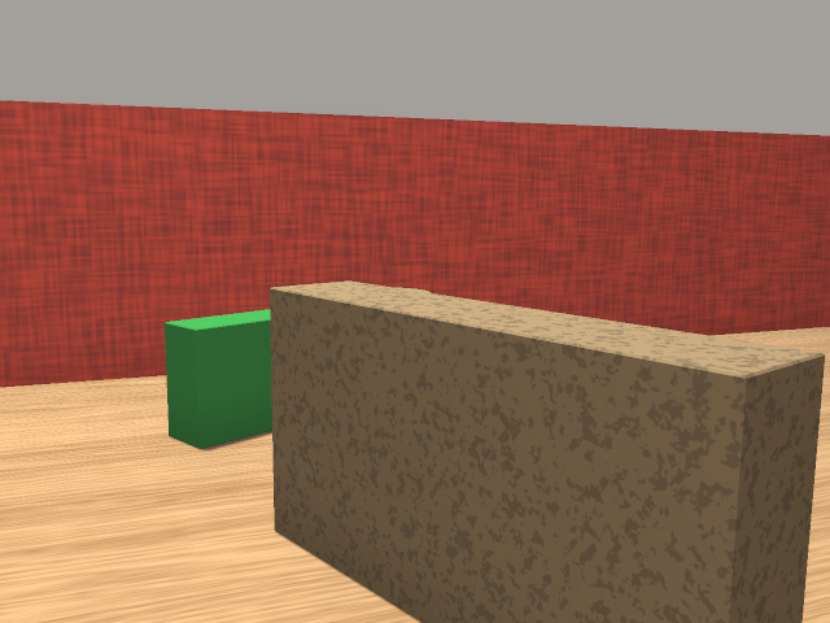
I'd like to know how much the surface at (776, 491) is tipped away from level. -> Approximately 90 deg
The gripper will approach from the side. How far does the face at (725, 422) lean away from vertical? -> Approximately 0 deg
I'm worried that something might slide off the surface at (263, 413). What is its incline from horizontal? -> Approximately 90 deg
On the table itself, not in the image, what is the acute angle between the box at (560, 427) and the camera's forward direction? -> Approximately 41 deg
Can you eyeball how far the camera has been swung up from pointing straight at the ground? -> Approximately 81 deg
